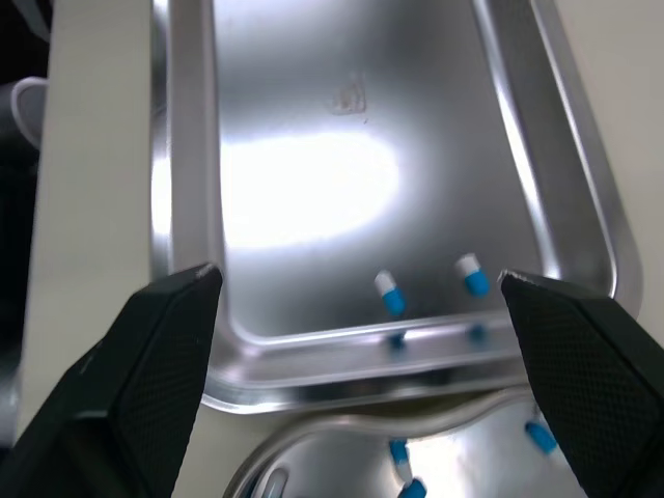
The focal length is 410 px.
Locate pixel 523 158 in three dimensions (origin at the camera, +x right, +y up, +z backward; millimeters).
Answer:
(97, 48, -207)

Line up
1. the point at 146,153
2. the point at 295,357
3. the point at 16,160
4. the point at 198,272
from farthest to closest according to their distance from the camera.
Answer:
1. the point at 16,160
2. the point at 146,153
3. the point at 295,357
4. the point at 198,272

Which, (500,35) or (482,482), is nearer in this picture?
(482,482)

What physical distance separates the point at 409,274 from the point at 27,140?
36.2 cm

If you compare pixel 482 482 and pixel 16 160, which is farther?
pixel 16 160

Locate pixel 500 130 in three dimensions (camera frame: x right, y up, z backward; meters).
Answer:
(0.088, 0.064, -0.213)

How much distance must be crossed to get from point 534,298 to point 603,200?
0.421 ft

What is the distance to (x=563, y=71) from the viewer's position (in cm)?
19.8

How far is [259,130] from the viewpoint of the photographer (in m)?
0.215

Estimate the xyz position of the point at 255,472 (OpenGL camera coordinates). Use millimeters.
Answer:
(-33, -92, -168)

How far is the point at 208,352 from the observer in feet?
0.293

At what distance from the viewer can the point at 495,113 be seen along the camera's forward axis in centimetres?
21.5

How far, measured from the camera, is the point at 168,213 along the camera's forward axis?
0.590 feet

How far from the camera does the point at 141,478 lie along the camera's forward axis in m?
0.060

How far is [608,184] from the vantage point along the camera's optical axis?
7.14 inches

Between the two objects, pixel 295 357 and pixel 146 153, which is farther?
pixel 146 153

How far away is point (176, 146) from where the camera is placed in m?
0.193

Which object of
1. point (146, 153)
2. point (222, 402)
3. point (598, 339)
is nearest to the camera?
point (598, 339)

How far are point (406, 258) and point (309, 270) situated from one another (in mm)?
47

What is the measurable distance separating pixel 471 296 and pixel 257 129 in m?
0.139

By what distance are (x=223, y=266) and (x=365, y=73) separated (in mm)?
131

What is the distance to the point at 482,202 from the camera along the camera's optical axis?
0.203 metres

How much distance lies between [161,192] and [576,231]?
195mm
